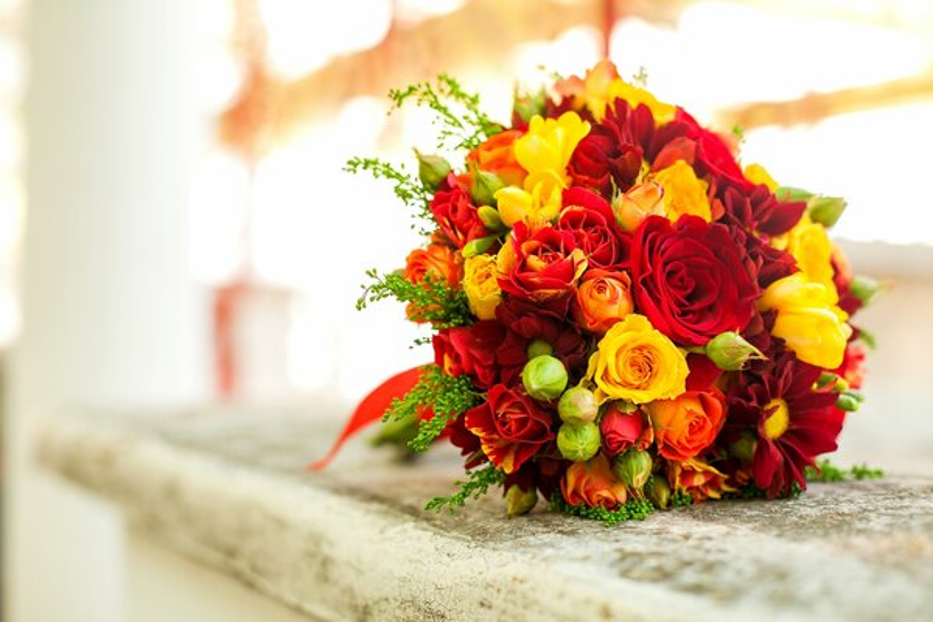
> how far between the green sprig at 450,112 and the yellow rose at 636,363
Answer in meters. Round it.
~0.18 m
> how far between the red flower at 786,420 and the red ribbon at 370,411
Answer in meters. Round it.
~0.26 m
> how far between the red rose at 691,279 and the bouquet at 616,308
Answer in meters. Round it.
~0.04 m
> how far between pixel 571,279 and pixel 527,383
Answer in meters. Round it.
~0.06 m
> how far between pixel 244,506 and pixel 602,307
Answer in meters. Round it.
~0.35 m
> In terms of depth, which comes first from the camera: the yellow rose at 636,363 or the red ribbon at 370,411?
Pretty sure it's the yellow rose.
